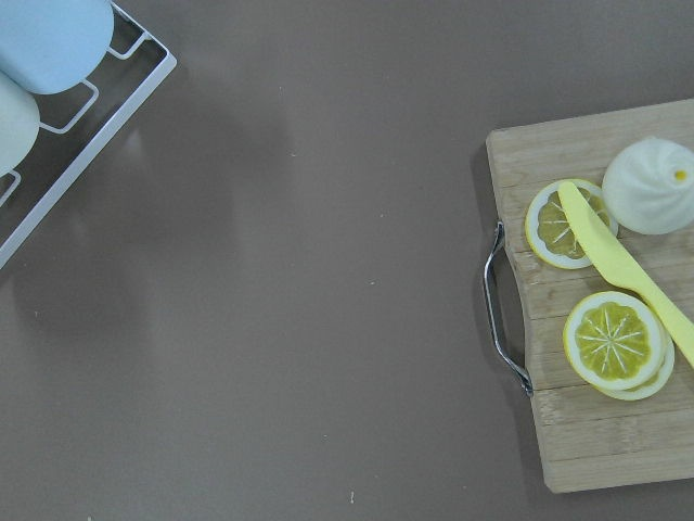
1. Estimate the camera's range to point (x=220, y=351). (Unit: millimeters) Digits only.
360
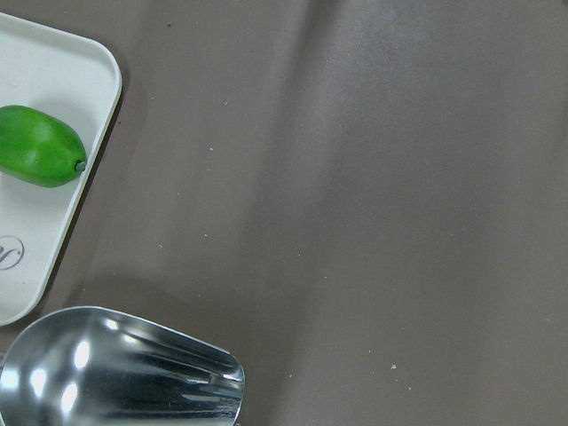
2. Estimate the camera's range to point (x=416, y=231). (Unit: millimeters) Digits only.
293
